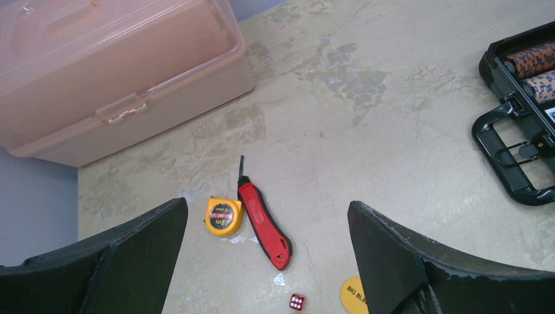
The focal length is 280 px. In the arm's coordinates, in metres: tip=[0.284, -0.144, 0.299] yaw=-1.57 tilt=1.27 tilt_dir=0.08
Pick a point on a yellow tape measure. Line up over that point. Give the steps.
Yellow tape measure: at (224, 209)
Spot straight below the gripper: (323, 255)
Offset right in the picture: about -0.147 m
Offset up in the picture: about 0.069 m
Picture right, in the arm's axes = (cos(yaw), sin(yaw)) = (cos(-1.57), sin(-1.57)) = (0.001, -1.000)
Picture up, in the arm's axes = (-sin(yaw), cos(yaw)) = (1.000, 0.001)
Move = offset right * picture right + offset up * picture up = -0.147 * (0.001, -1.000) + 0.069 * (1.000, 0.001) = (0.069, 0.147) m
Goal = tip + move = (0.284, -0.144) + (0.069, 0.147) = (0.353, 0.003) m
Distance to move = sqrt(0.069^2 + 0.147^2) = 0.162 m
Already lined up (within 0.02 m)? 0.162 >= 0.02, so no
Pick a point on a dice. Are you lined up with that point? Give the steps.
Dice: at (297, 299)
Spot straight below the gripper: (323, 255)
Offset right in the picture: about -0.037 m
Offset up in the picture: about -0.056 m
Picture right, in the arm's axes = (cos(yaw), sin(yaw)) = (cos(-1.57), sin(-1.57)) = (0.001, -1.000)
Picture up, in the arm's axes = (-sin(yaw), cos(yaw)) = (1.000, 0.001)
Move = offset right * picture right + offset up * picture up = -0.037 * (0.001, -1.000) + (-0.056) * (1.000, 0.001) = (-0.056, 0.037) m
Goal = tip + move = (0.284, -0.144) + (-0.056, 0.037) = (0.228, -0.107) m
Distance to move = sqrt((-0.056)^2 + 0.037^2) = 0.067 m
Lined up (within 0.02 m)? 0.067 >= 0.02, so no
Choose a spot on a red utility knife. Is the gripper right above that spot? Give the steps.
Red utility knife: at (274, 242)
Spot straight below the gripper: (323, 255)
Offset right in the picture: about -0.066 m
Offset up in the picture: about 0.018 m
Picture right, in the arm's axes = (cos(yaw), sin(yaw)) = (cos(-1.57), sin(-1.57)) = (0.001, -1.000)
Picture up, in the arm's axes = (-sin(yaw), cos(yaw)) = (1.000, 0.001)
Move = offset right * picture right + offset up * picture up = -0.066 * (0.001, -1.000) + 0.018 * (1.000, 0.001) = (0.018, 0.066) m
Goal = tip + move = (0.284, -0.144) + (0.018, 0.066) = (0.302, -0.078) m
Distance to move = sqrt(0.018^2 + 0.066^2) = 0.068 m
Lined up (within 0.02 m)? 0.068 >= 0.02, so no
